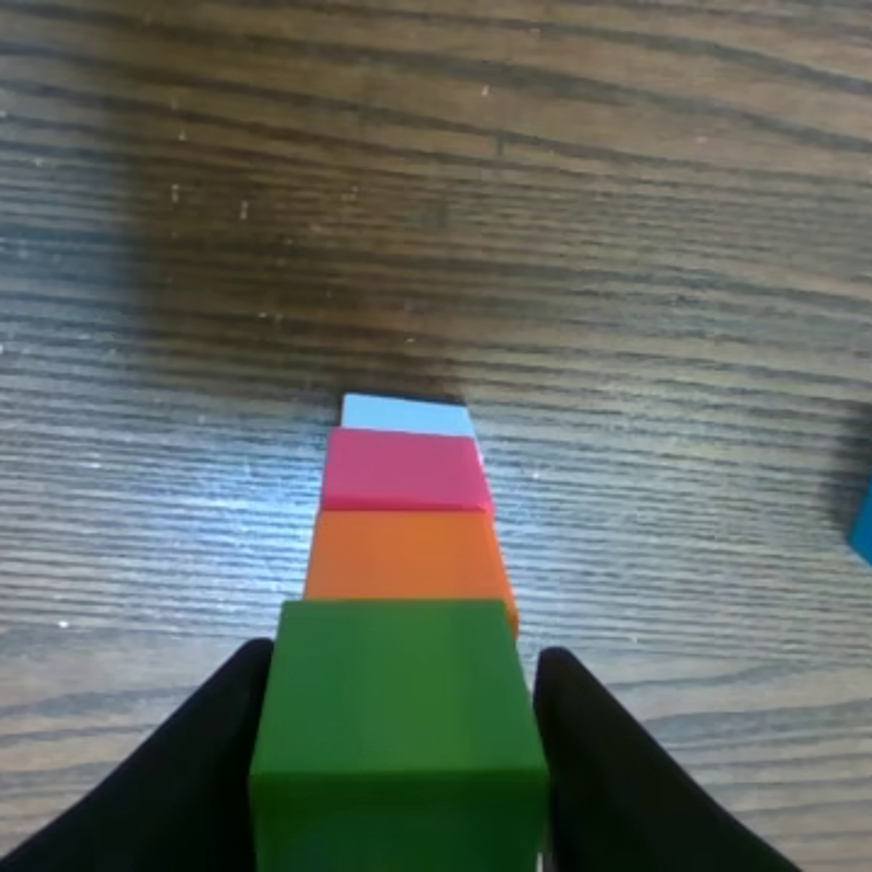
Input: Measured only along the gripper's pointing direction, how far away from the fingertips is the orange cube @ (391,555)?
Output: About 0.013 metres
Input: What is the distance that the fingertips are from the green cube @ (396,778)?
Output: About 0.029 metres
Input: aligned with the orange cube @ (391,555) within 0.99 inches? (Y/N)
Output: Y
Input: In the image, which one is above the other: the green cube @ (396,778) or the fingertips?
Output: The fingertips
